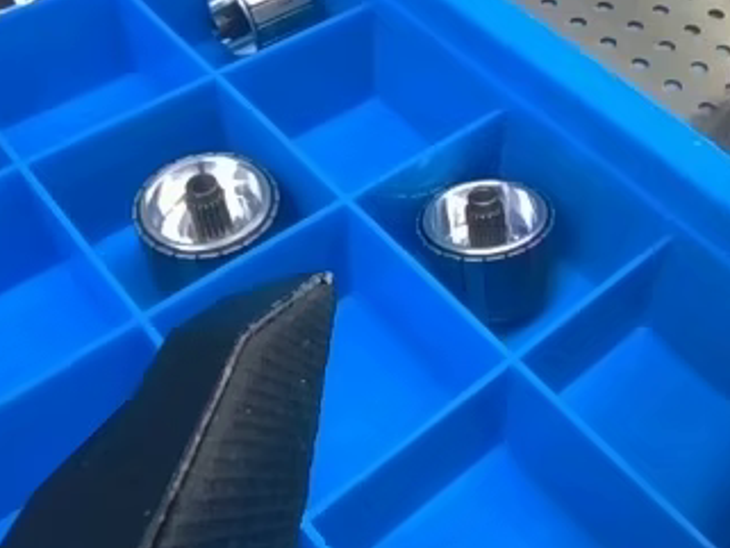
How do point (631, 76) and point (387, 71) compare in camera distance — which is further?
point (631, 76)

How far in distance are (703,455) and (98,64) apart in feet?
0.67

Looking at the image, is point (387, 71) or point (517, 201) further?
point (387, 71)

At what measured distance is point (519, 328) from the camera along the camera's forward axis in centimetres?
22.2

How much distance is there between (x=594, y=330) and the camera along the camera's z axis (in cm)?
20.0

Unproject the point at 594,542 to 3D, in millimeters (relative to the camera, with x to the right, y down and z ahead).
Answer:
(48, 56, 184)

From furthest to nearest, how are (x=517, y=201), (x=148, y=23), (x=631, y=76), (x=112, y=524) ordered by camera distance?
(x=631, y=76)
(x=148, y=23)
(x=517, y=201)
(x=112, y=524)

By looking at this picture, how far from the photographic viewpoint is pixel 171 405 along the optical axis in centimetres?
7.5

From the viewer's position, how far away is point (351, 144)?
10.43 inches

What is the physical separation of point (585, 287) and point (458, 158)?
4.7cm

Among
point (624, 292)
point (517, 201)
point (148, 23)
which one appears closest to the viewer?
point (624, 292)

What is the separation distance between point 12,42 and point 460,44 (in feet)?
0.41

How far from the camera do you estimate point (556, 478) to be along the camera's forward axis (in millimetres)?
186

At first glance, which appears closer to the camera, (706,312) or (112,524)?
(112,524)

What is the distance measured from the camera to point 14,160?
0.728 ft

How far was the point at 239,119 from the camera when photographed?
9.28 inches

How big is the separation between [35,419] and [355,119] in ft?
0.42

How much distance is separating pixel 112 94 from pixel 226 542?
228mm

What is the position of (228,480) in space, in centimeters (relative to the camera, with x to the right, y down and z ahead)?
(-1.1, 1.6, 7.5)

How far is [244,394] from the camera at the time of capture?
0.259 feet

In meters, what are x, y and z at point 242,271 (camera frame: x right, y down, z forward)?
(-0.026, -0.001, 0.201)

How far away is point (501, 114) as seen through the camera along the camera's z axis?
225 mm
